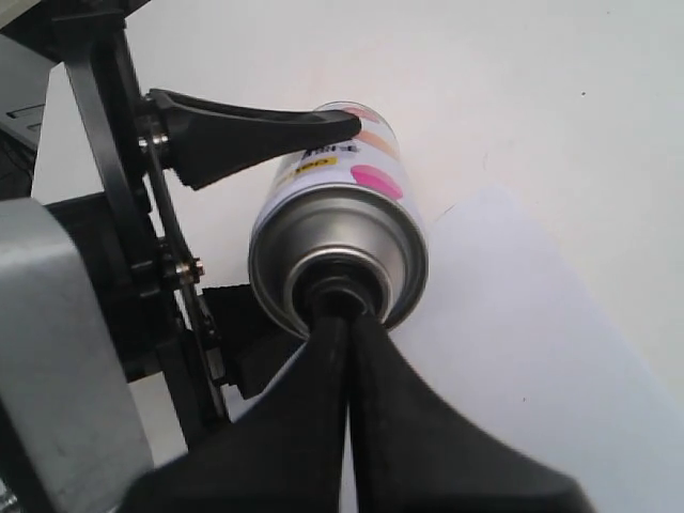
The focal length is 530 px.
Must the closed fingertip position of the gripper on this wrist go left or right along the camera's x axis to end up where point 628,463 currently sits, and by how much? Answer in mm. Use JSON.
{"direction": "right", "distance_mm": 117}

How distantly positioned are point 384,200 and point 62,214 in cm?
10.3

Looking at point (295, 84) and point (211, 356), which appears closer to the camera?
point (211, 356)

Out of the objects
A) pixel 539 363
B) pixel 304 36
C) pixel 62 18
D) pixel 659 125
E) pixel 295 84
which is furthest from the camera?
pixel 304 36

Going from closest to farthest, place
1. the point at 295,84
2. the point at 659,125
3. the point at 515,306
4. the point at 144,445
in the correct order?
the point at 144,445
the point at 515,306
the point at 659,125
the point at 295,84

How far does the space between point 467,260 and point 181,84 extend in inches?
16.50

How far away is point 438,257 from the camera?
1.031 feet

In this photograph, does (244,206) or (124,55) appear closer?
(124,55)

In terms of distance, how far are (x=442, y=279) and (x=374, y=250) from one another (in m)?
0.163

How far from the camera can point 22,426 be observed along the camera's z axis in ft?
0.337

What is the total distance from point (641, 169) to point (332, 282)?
0.226m

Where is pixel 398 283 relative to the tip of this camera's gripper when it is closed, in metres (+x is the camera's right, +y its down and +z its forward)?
(0.016, -0.019, 0.039)

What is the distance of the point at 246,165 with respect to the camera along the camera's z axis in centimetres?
18.0

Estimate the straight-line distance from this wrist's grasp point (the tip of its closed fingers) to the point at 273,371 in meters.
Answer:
0.106

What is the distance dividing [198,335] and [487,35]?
322 mm

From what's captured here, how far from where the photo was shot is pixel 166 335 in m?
0.178

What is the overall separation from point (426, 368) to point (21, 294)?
8.53 inches

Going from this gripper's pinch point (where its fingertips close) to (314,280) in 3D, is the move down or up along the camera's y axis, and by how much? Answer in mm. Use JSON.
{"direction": "up", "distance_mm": 21}

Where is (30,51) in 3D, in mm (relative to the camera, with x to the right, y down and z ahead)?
(-923, -547, 1580)

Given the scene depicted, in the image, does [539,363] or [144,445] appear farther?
[539,363]

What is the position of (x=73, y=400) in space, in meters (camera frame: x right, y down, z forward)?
(-0.056, 0.034, 0.111)

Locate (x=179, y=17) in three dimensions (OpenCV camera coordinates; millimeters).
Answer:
(-212, -286, 696)

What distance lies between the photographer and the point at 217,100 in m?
0.534

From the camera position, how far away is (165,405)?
1.143 ft

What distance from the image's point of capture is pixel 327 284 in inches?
5.63

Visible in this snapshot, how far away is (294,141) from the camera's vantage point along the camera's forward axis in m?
0.184

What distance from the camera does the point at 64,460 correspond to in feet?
0.363
